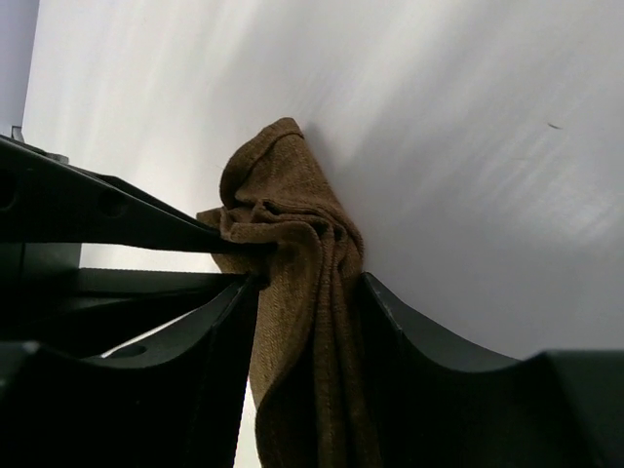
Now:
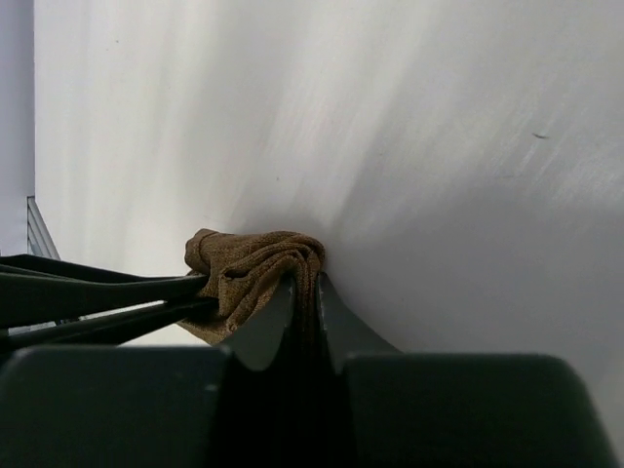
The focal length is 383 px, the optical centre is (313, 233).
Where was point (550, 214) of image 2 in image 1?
[550, 194]
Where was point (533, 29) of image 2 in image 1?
[565, 32]
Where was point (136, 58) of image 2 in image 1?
[166, 1]
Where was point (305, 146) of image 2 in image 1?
[334, 110]
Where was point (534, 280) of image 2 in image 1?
[527, 250]
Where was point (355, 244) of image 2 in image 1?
[368, 205]
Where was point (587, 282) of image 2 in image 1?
[571, 254]
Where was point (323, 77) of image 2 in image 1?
[362, 47]
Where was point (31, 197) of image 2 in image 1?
[17, 127]
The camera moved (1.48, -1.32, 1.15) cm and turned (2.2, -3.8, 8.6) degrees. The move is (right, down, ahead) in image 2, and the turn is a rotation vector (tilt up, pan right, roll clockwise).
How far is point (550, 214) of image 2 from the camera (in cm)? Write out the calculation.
In image 1: (550, 194)
Lens distortion: small
Corrected for the turn = (550, 194) rotated by (-2.2, 3.8, -8.6) degrees = (577, 169)
Shift in y = 169 − 214 = -45 px
Pixels from centre = 169 − 233 = -64 px
Depth = (focal length × move down − pixels from centre × move ahead) ÷ shift = (383 × (-1.32) − (-64) × 1.15) ÷ (-45) = (-505.56 − (-73.6)) ÷ (-45) = -431.96 ÷ (-45) = 9.6 cm
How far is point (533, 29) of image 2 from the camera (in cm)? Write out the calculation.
In image 1: (565, 32)
Lens distortion: small
Corrected for the turn = (565, 32) rotated by (-2.2, 3.8, -8.6) degrees = (564, 4)
Shift in x = 564 − 533 = 31 px
Pixels from centre = 564 − 313 = 251 px
Depth = (focal length × move right − pixels from centre × move ahead) ÷ shift = (383 × 1.48 − 251 × 1.15) ÷ 31 = (566.84 − 288.65) ÷ 31 = 278.19 ÷ 31 = 9.0 cm
